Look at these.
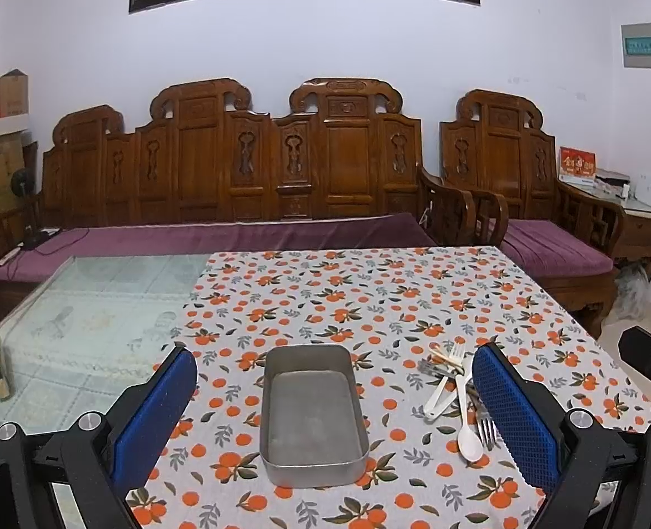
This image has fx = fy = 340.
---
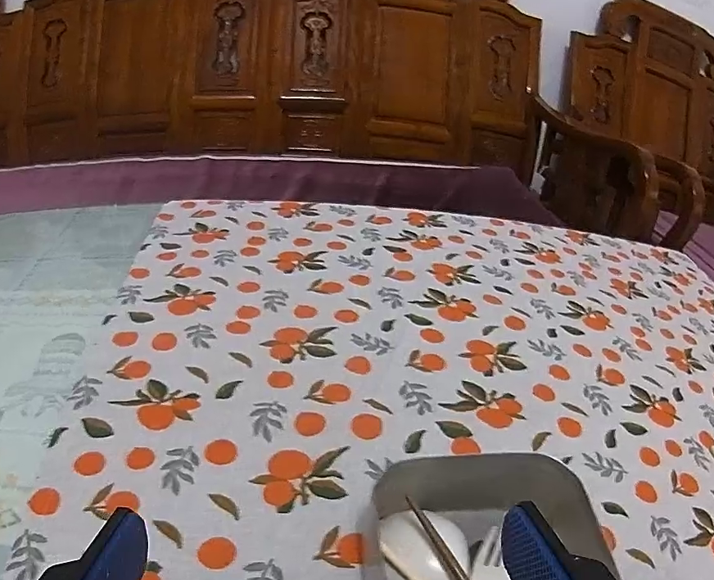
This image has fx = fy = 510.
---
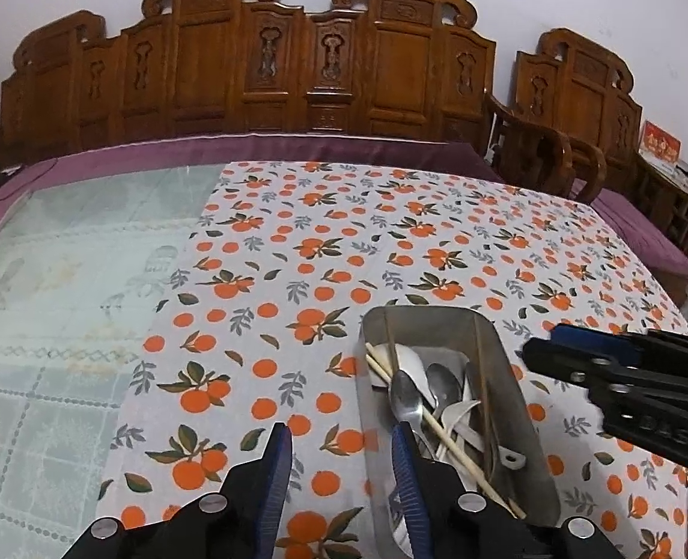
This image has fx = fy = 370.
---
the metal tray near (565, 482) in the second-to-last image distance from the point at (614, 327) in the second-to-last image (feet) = 1.0
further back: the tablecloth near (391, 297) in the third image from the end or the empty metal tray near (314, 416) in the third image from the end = tablecloth
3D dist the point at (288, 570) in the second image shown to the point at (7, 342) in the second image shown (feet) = 1.1
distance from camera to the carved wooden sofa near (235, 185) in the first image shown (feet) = 5.0
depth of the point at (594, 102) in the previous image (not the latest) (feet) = 4.2
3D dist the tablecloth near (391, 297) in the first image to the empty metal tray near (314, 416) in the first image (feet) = 1.2
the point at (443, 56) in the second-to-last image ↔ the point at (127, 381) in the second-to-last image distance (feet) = 3.8
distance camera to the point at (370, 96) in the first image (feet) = 4.7
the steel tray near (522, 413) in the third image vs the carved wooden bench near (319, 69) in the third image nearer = steel tray
